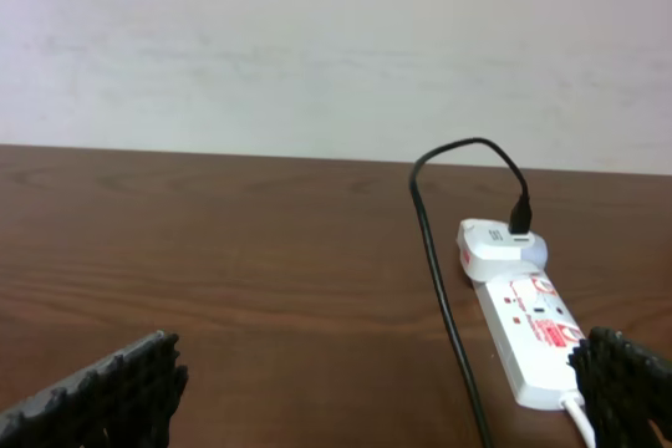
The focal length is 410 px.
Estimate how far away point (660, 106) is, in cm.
59.5
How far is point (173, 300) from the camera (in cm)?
34.4
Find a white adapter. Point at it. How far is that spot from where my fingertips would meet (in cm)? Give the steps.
Where the fingertips would meet: at (368, 370), depth ~ 9.5 cm
White adapter: at (535, 330), depth ~ 29.7 cm
Forward = object depth - fingertip depth = 29.7 - 9.5 = 20.2 cm
Right of the fingertips ~ 12.3 cm
Down from the fingertips ~ 4.5 cm
Total distance = sqrt(forward**2 + right**2 + down**2) = sqrt(20.2**2 + 12.3**2 + 4.5**2) = 24.1 cm
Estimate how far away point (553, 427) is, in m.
0.256
